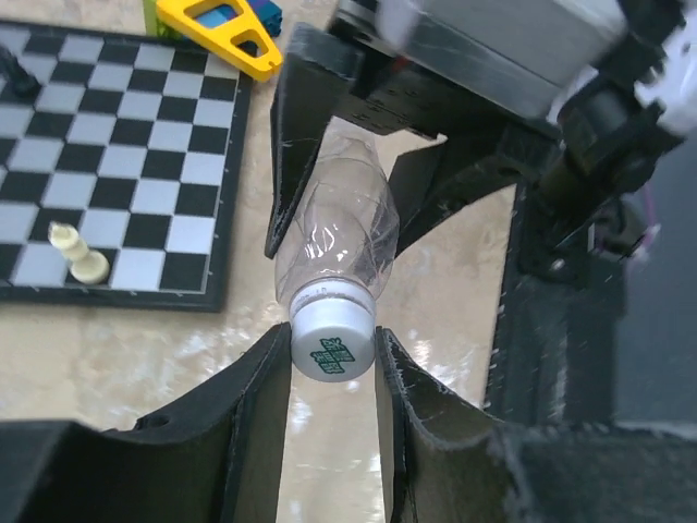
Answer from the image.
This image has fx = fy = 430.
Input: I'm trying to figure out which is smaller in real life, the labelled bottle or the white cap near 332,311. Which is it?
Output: The white cap
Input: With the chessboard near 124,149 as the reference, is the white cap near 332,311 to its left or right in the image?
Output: Right
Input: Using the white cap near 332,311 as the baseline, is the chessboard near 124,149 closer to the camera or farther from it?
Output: Farther
